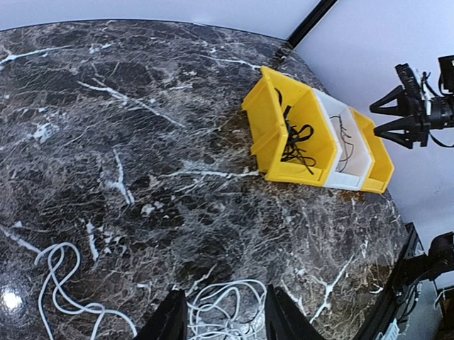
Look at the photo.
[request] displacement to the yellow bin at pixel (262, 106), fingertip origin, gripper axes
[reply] right 60 millimetres, up 31 millimetres and forward 306 millimetres
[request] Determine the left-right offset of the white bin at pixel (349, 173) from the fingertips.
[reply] right 231 millimetres
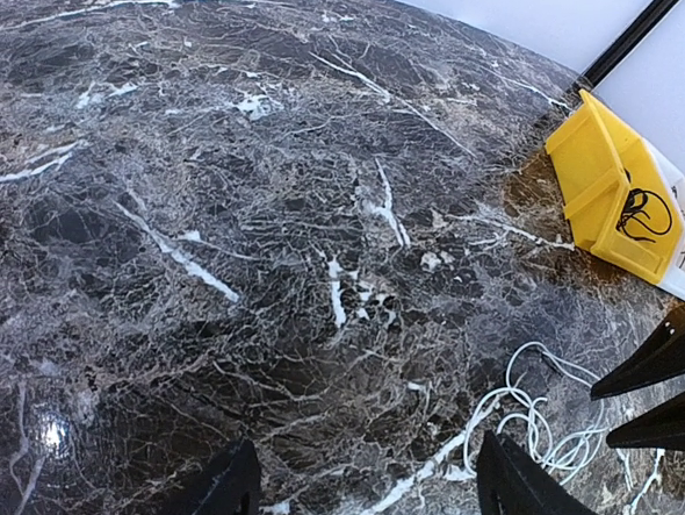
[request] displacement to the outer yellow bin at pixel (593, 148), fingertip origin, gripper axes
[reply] right 221 millimetres, up 41 millimetres and forward 281 millimetres
